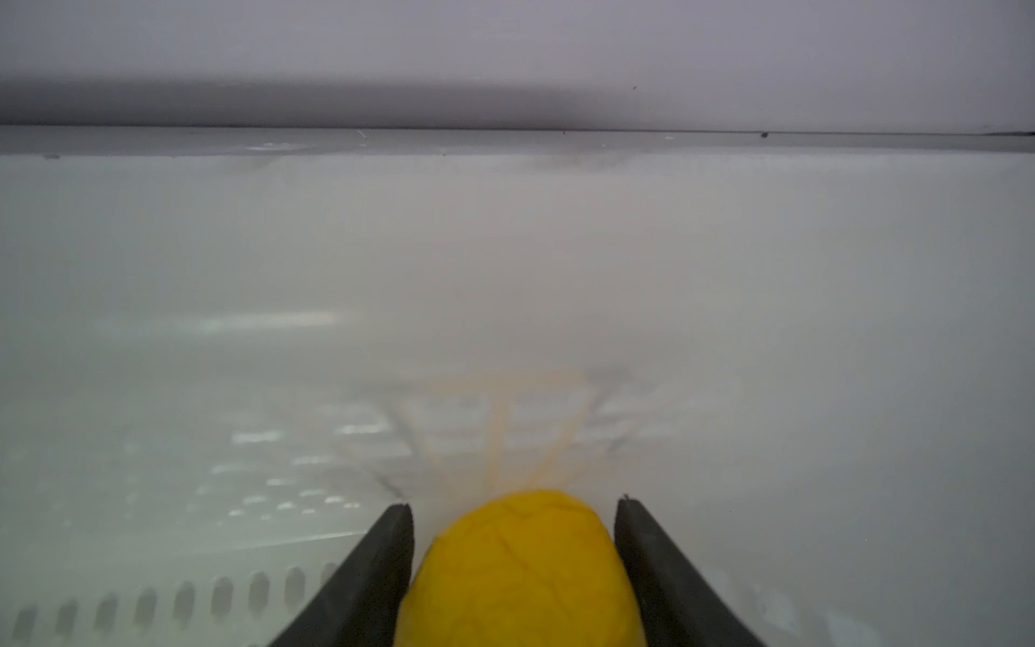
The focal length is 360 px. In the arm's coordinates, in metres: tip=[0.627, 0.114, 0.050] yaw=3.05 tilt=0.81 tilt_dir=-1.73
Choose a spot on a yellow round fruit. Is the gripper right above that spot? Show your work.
Yellow round fruit: pixel (523, 578)
Going straight down, the gripper lands at: (507, 520)
Error right in the image ≈ 0.002 m
Error up in the image ≈ -0.006 m
Image right, in the arm's axes = (cos(yaw), sin(yaw)) = (cos(3.05), sin(3.05)) = (-0.996, 0.091)
Image up, in the arm's axes = (-sin(yaw), cos(yaw)) = (-0.091, -0.996)
Move = error right × image right + error up × image up = 0.002 × (-0.996, 0.091) + (-0.006) × (-0.091, -0.996) = (-0.001, 0.006) m
Goal = tip + move = (0.627, 0.114) + (-0.001, 0.006) = (0.626, 0.120) m
Distance to move = √((-0.001)² + 0.006²) = 0.006 m
Lined up (within 0.02 m)? 0.006 < 0.02, so yes
